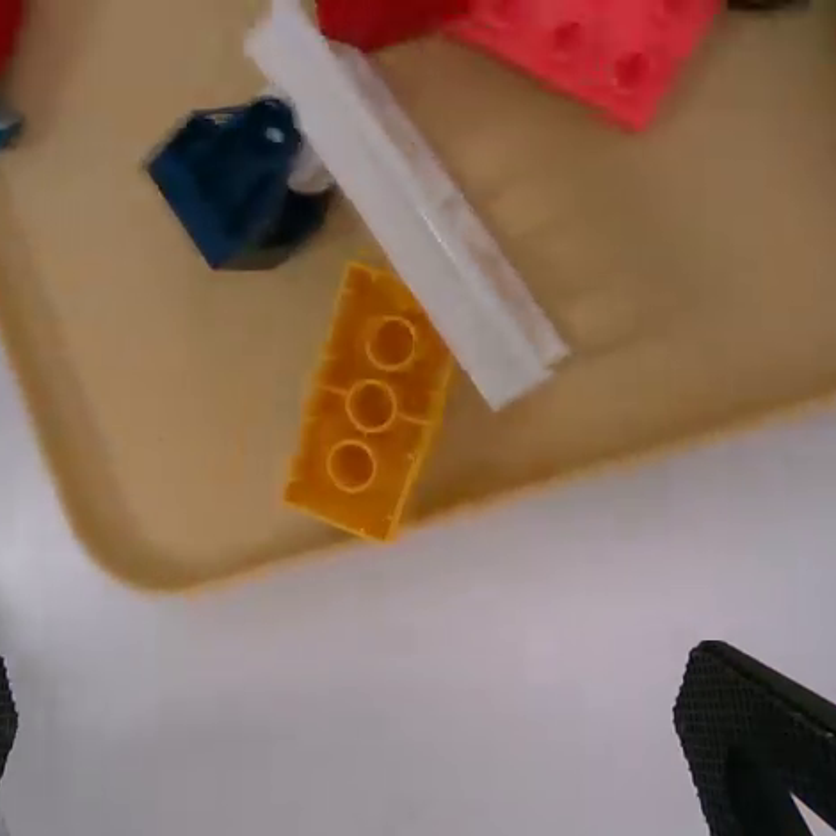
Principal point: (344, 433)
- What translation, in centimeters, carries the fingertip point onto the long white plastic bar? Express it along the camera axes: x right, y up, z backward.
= (1.5, 8.0, -5.0)
